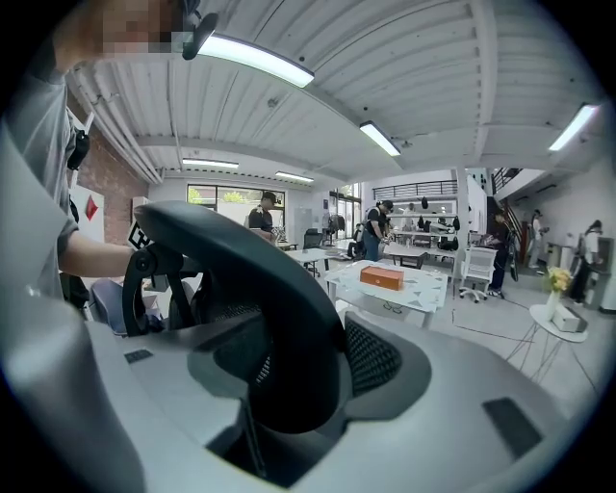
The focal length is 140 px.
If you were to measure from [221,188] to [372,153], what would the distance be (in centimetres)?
469.8

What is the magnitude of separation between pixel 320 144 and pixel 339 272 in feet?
9.585

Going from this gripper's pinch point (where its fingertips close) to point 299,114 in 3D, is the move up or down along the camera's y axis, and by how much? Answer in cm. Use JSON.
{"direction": "up", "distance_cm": 207.0}

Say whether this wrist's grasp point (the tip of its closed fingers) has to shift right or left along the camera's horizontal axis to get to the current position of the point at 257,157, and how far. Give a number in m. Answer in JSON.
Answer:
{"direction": "left", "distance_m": 1.159}

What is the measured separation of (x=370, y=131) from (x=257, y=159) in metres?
2.508

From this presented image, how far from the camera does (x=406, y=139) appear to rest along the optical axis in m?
2.115

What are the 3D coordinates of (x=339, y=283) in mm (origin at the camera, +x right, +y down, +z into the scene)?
(200, 261, 929)

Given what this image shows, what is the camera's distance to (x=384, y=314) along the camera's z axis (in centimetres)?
85.9

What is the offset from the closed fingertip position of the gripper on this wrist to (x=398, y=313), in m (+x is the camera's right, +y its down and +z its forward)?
(0.614, 0.415, 0.726)

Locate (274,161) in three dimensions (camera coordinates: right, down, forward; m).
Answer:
(-0.826, -2.006, 3.172)

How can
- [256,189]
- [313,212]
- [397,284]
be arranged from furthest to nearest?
[313,212]
[256,189]
[397,284]

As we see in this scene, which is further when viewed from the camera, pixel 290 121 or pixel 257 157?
pixel 257 157

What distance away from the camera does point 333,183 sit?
5.141 metres

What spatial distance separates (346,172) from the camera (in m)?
4.483

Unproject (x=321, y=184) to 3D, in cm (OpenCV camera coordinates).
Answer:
(50.9, -235.8, 544.3)

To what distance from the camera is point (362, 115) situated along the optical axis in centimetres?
173.0

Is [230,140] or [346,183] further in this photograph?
[346,183]

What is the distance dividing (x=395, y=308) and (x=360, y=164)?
4020mm

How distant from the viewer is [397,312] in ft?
2.761

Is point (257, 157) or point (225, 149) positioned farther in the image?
point (257, 157)

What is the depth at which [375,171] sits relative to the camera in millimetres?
4014

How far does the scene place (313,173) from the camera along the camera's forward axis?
450.3cm

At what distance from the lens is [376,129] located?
1601 millimetres

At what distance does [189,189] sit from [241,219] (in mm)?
2035

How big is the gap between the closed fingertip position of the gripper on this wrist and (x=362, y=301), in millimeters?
1079

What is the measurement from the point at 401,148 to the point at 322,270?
133.42 inches

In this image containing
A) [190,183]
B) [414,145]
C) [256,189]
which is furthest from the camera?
[256,189]
